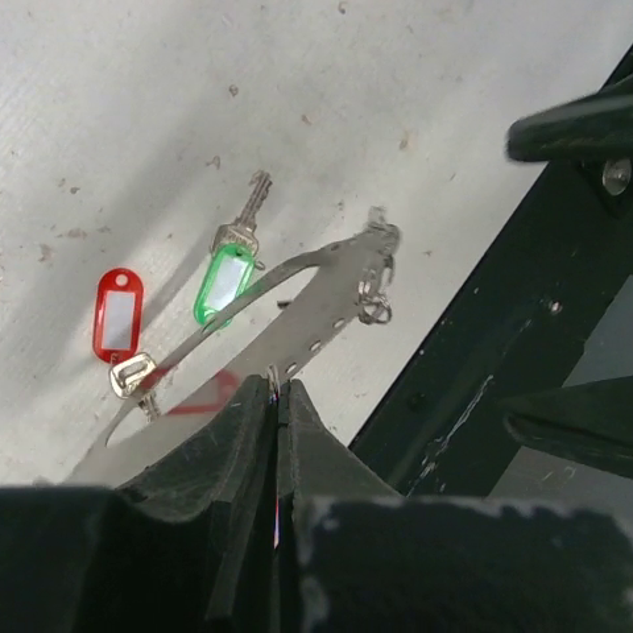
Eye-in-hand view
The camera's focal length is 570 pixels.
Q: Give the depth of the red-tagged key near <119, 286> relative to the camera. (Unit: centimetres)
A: Around 28.7 cm.
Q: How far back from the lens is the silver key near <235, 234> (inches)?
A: Around 12.1 in.
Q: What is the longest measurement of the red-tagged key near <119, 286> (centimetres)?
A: Around 4.9 cm.
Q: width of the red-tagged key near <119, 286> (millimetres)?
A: Around 22 mm.
